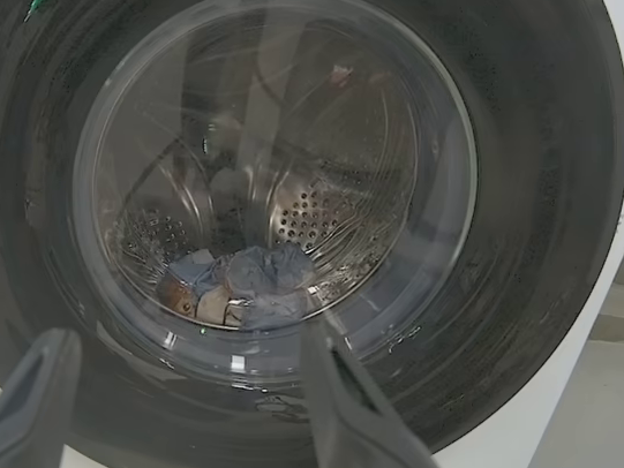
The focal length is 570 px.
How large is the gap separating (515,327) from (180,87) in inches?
11.62

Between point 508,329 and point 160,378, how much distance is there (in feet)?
0.85

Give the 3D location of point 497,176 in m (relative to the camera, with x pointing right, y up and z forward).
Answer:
(0.122, 0.038, 0.406)

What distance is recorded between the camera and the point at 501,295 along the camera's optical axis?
43.3cm

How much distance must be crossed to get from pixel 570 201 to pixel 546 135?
0.05 meters

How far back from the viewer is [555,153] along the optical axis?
0.40m

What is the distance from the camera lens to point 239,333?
0.49 meters

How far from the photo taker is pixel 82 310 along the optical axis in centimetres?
39.0

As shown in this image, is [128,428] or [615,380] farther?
[615,380]

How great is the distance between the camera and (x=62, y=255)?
0.38 metres

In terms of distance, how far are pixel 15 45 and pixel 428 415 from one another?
1.265ft

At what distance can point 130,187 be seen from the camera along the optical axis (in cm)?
40.3

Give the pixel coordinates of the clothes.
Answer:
[241,285]

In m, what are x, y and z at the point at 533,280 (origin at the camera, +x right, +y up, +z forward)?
(0.152, -0.033, 0.428)

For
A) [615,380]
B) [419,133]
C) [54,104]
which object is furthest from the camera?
[615,380]

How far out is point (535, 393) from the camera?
0.52 m

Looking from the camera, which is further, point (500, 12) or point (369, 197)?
point (369, 197)

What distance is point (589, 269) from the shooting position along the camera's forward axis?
0.43m
